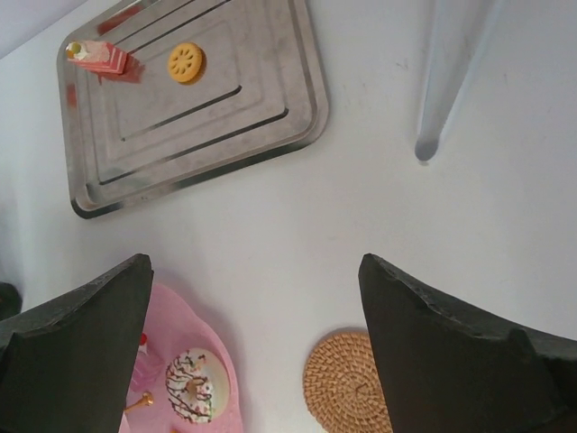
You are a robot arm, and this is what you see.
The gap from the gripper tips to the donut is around 258 millimeters.
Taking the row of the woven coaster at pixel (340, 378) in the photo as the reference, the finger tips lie above it.
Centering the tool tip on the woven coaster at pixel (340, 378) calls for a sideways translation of 72 millimeters right.
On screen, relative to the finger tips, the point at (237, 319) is lower.
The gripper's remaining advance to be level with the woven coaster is 22 millimeters.
